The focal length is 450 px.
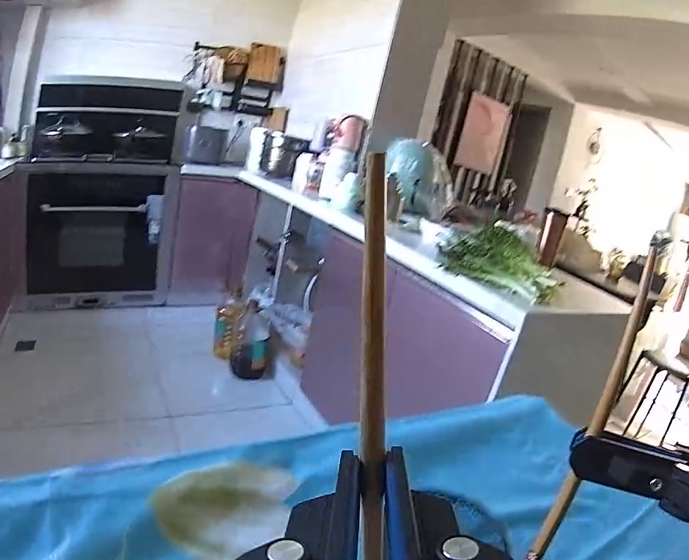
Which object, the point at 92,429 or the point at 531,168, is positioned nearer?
the point at 92,429

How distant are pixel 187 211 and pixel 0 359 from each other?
1.225 metres

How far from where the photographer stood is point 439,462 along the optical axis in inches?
17.94

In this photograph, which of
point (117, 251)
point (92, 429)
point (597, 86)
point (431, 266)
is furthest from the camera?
point (597, 86)

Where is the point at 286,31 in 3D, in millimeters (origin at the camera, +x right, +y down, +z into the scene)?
(-401, -1702, 2720)

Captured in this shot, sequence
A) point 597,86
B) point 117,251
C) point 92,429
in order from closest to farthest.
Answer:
1. point 92,429
2. point 117,251
3. point 597,86

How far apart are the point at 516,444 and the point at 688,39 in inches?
100.24

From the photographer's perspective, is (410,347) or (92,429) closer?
(410,347)

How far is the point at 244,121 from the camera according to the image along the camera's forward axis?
278.7 cm

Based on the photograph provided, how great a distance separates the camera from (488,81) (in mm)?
3670

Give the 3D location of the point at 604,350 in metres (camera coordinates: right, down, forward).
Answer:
(0.689, 0.166, 1.048)

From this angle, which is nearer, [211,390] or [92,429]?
[92,429]

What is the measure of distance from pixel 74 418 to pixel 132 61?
209.3cm

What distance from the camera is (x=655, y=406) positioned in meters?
2.727

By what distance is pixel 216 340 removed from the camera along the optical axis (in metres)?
2.034

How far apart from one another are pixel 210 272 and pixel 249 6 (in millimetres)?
1770

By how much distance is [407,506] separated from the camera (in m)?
0.090

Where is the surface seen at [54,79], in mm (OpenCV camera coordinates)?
(-1662, -1224, 2029)

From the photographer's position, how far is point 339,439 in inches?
17.69

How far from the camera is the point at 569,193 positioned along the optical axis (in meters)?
4.470

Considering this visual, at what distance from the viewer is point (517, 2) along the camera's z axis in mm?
2428

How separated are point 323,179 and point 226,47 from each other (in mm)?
1363

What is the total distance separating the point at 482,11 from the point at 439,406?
2922 mm
